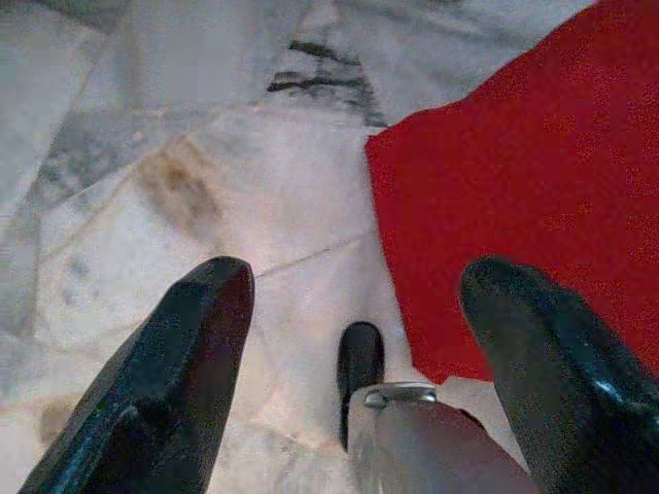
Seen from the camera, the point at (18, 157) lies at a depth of 69 cm.
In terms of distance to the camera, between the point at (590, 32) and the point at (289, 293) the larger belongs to the point at (289, 293).
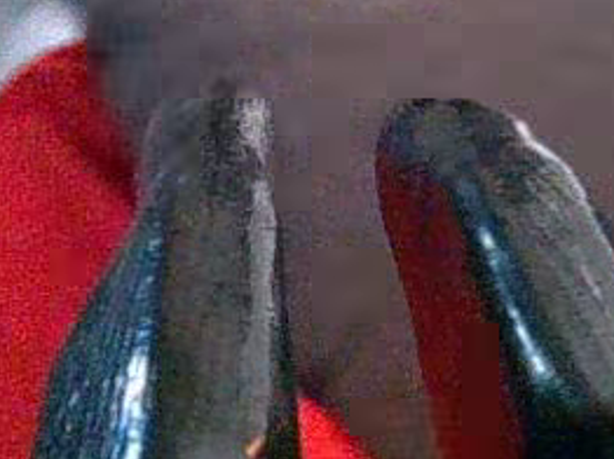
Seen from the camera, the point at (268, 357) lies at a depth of 6 cm.
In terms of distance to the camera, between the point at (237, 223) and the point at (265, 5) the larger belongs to the point at (265, 5).
